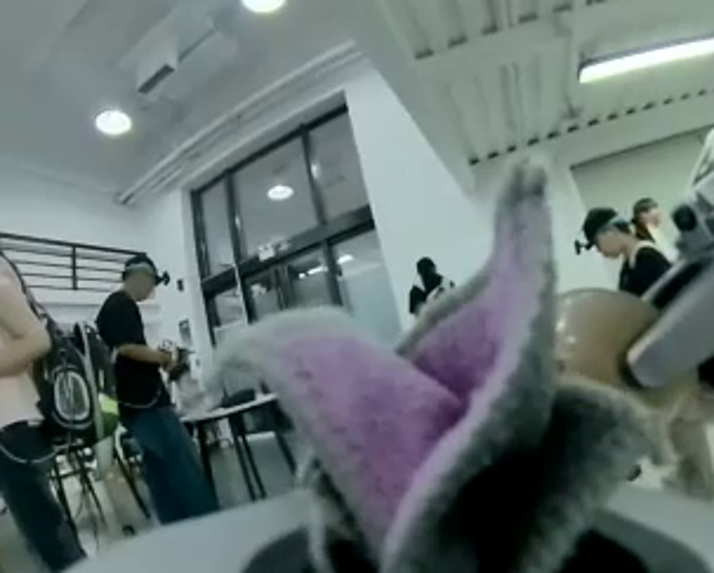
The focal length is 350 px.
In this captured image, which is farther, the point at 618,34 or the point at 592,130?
the point at 592,130

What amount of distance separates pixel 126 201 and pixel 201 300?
2549 millimetres

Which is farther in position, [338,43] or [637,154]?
[338,43]

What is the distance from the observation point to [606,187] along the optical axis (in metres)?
3.345

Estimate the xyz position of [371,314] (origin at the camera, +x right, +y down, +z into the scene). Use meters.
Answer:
(0.180, 0.374, 4.754)

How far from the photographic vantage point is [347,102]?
4.750 meters

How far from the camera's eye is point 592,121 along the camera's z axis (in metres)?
3.235

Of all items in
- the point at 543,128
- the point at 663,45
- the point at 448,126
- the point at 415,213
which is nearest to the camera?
the point at 663,45

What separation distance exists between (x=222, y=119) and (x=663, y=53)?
18.440ft

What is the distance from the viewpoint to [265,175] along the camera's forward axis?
231.68 inches

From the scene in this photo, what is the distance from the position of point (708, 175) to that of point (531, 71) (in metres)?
3.012

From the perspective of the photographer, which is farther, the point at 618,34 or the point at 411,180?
the point at 411,180

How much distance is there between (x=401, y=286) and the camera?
422.4 cm

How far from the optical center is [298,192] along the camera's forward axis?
5522 mm

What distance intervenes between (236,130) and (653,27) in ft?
18.657

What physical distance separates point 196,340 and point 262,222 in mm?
2149

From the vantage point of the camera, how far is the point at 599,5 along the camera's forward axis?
1.621m

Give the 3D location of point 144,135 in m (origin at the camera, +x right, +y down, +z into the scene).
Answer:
(-3.750, -2.527, 5.801)

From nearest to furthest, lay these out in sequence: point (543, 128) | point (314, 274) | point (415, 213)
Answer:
point (543, 128)
point (415, 213)
point (314, 274)

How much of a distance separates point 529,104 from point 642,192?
1.794m

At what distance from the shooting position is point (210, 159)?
19.290 feet

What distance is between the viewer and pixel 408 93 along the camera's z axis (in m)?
2.168

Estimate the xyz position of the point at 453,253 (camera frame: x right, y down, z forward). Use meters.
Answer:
(1.102, -0.388, 3.989)
